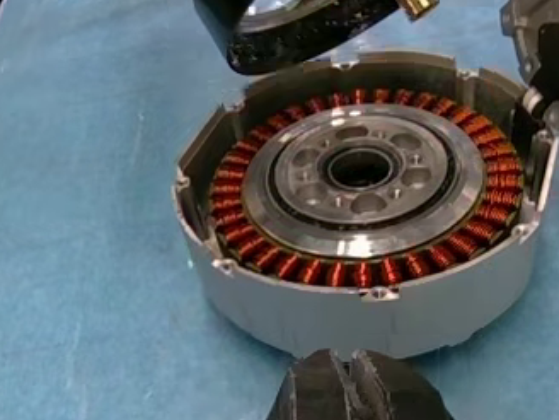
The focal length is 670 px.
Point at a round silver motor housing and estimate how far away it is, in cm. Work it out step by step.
Position in the image: (425, 315)
Endpoints: (176, 204), (544, 204)
Apparent size = 544 − 176 = 368 px
Physical size ≈ 8.6 cm
Depth = focal length × physical size / apparent size = 670 × 8.6 / 368 = 15.7 cm
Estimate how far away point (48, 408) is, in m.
0.183
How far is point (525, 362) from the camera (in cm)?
16.4
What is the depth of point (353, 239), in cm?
15.4
